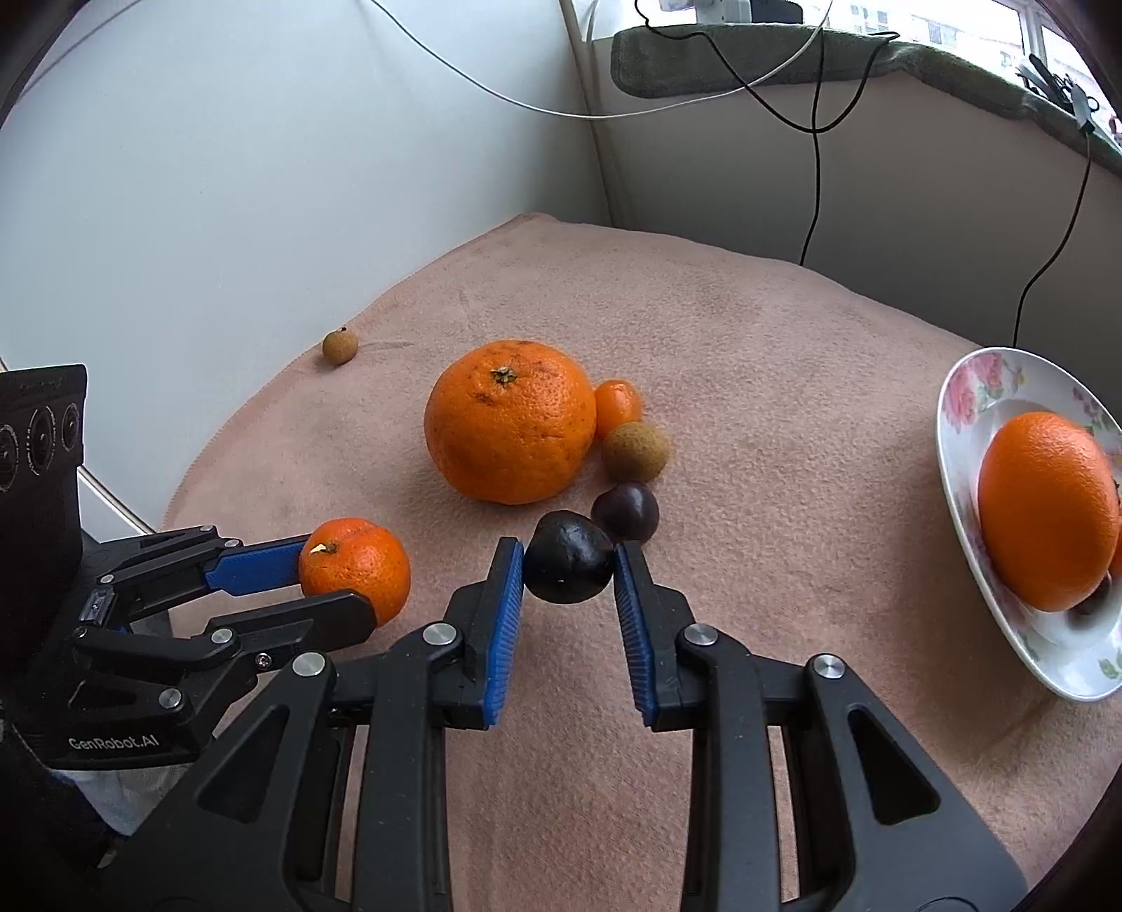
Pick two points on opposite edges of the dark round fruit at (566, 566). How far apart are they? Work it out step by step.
Real size ≈ 2.7 cm
Edge pixels: (550, 603), (588, 519)
Apparent size = √((588 − 550)² + (603 − 519)²) = 92 px
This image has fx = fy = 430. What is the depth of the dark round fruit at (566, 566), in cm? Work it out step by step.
Distance = focal length × real size / apparent size = 430 × 2.7 / 92 = 12.6 cm
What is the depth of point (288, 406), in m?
0.282
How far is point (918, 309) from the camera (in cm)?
29.7
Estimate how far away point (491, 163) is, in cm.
36.1
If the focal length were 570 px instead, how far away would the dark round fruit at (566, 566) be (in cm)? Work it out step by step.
Distance = focal length × real size / apparent size = 570 × 2.7 / 92 = 16.7 cm
